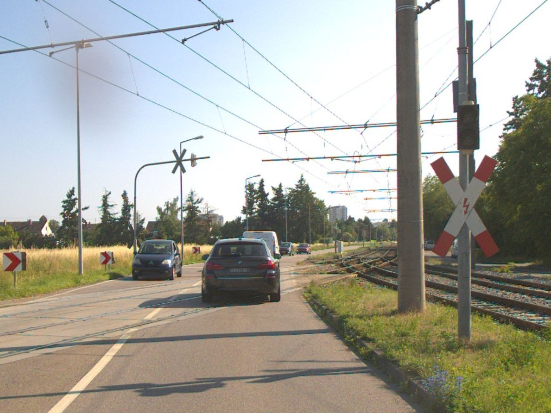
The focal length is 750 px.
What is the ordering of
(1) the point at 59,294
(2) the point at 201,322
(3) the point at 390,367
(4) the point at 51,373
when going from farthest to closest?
(1) the point at 59,294, (2) the point at 201,322, (3) the point at 390,367, (4) the point at 51,373

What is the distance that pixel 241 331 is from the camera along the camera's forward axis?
11820mm

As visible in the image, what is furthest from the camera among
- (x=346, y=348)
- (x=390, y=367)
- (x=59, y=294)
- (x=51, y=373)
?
(x=59, y=294)

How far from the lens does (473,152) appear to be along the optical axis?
4028cm

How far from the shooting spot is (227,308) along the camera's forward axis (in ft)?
50.5

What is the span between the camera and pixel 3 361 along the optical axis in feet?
27.7

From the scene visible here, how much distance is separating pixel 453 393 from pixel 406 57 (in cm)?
805

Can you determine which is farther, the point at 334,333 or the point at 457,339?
the point at 334,333

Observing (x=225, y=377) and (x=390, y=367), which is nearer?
(x=225, y=377)

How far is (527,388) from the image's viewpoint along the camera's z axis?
6.25 metres

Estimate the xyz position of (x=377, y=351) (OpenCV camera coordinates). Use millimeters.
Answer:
(1272, 1733, 9447)

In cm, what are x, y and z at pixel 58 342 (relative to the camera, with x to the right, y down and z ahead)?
(-301, 180, 1016)

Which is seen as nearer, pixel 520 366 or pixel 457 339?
pixel 520 366

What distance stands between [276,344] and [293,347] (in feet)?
1.19

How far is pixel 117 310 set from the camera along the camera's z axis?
50.5 ft

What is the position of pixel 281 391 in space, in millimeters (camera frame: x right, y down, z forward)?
(53, 1735, 7322)

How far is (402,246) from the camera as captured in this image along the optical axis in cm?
1323

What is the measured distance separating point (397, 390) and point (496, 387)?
1.26 metres

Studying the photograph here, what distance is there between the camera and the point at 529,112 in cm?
4712

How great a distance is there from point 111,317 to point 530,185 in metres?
35.3

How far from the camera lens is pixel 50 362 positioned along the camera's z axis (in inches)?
335

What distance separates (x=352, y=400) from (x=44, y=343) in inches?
199

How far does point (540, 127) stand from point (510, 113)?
36303mm
